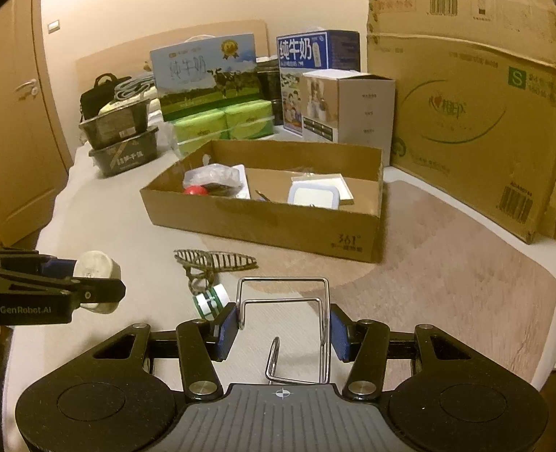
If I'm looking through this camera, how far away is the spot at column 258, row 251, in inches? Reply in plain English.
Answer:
The depth of the spot at column 258, row 251 is 13.0 in.
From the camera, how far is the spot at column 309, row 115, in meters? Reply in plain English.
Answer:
The distance from the camera to the spot at column 309, row 115 is 0.491 m.
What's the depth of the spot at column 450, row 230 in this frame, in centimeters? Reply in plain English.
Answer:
Measured from the camera, the spot at column 450, row 230 is 33.4 cm away.
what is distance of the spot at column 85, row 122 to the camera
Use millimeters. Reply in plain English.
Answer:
The spot at column 85, row 122 has a depth from the camera of 522 mm.
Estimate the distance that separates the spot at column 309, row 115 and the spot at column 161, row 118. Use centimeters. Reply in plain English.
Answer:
The distance separating the spot at column 309, row 115 and the spot at column 161, row 118 is roughly 45.1 cm.
